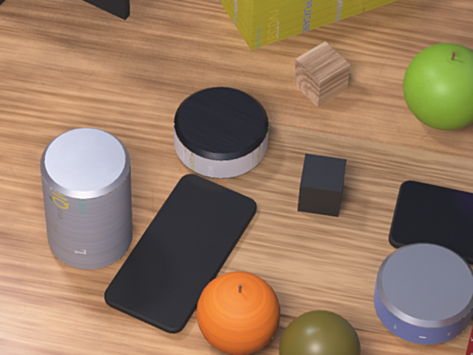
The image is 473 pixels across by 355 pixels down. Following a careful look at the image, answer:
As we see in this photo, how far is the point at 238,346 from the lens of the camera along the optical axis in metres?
1.377

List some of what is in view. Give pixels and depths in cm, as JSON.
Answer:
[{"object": "can", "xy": [87, 197], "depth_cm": 137.8}]

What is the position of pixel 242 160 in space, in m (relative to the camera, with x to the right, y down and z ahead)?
(0.005, -0.015, 1.507)

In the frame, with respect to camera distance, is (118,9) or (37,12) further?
(37,12)

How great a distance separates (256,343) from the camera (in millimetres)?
1380

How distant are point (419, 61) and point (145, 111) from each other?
25.6 centimetres

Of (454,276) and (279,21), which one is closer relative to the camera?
(454,276)

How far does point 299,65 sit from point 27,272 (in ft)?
1.050

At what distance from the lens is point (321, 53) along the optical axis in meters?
1.574

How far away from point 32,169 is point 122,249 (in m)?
0.129

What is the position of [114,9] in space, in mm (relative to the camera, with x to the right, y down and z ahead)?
(-109, -150, 1523)

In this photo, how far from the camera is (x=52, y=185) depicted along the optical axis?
4.538ft

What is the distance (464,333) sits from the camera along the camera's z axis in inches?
56.41

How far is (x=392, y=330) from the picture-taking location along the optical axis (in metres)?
1.422

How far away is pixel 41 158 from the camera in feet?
4.593

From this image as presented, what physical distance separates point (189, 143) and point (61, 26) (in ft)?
0.699

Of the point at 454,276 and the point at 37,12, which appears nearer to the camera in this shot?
the point at 454,276

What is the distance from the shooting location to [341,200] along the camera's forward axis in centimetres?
151.4
